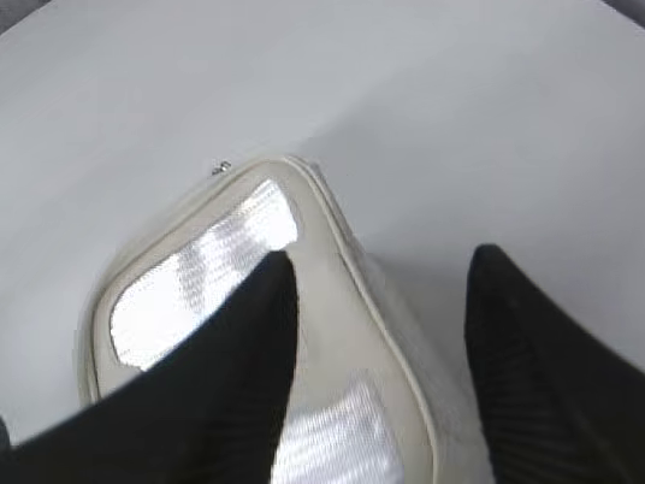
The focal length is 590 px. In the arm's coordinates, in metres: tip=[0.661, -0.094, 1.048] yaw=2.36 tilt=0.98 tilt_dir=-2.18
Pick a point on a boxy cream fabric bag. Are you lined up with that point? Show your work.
Boxy cream fabric bag: at (228, 266)
Going straight down, the gripper lands at: (486, 436)
Error right in the picture ~ -0.117 m
Error up in the picture ~ 0.077 m
Picture right, in the arm's axes = (cos(yaw), sin(yaw)) = (cos(2.36), sin(2.36)) = (-0.710, 0.704)
Picture up, in the arm's axes = (-sin(yaw), cos(yaw)) = (-0.704, -0.710)
Move = error right * picture right + error up * picture up = -0.117 * (-0.710, 0.704) + 0.077 * (-0.704, -0.710) = (0.029, -0.137) m
New position = tip + move = (0.661, -0.094) + (0.029, -0.137) = (0.690, -0.231) m
Length of the move = sqrt(0.029**2 + (-0.137)**2) = 0.140 m
Lined up (within 0.02 m)? 0.140 >= 0.02, so no
